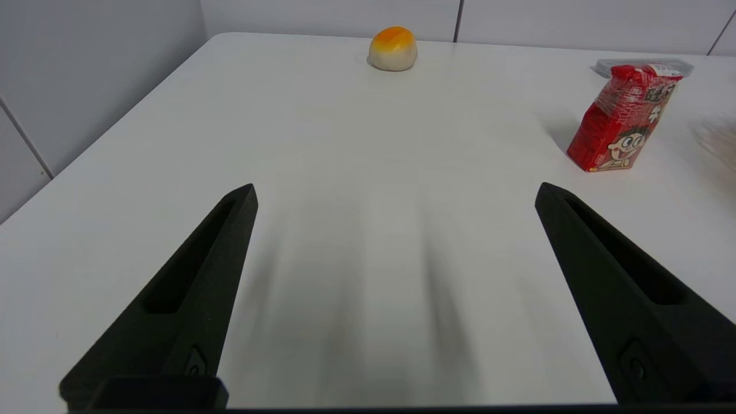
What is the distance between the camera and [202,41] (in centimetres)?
57.9

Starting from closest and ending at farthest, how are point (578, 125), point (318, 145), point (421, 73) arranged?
1. point (318, 145)
2. point (578, 125)
3. point (421, 73)

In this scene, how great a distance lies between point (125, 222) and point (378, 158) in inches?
7.79

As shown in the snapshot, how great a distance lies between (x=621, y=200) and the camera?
0.297 m

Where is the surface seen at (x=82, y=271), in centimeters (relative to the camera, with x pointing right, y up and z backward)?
(-17.8, -3.6, -22.4)

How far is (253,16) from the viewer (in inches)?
22.73

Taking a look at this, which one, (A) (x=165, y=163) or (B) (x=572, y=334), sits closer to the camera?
(B) (x=572, y=334)

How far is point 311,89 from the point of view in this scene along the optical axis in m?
0.428

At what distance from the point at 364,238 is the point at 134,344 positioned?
0.191 meters

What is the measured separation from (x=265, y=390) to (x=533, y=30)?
24.28 inches

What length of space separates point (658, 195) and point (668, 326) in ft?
0.971

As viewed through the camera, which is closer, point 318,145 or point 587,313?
point 587,313

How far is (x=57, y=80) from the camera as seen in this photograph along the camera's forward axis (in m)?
0.301

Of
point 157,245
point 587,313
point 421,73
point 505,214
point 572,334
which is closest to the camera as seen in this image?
point 587,313

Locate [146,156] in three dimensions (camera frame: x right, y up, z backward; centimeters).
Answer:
(-19.6, 4.8, -31.8)

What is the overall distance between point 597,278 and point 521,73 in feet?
1.534

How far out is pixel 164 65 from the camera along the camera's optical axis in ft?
1.546

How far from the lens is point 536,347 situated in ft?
0.652

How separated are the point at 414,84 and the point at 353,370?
1.179 feet

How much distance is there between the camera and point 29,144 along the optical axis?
0.276 m

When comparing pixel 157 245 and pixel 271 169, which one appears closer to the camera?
pixel 157 245

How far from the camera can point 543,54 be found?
55.3cm

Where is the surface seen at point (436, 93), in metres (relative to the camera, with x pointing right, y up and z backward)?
(0.073, 0.139, -0.433)
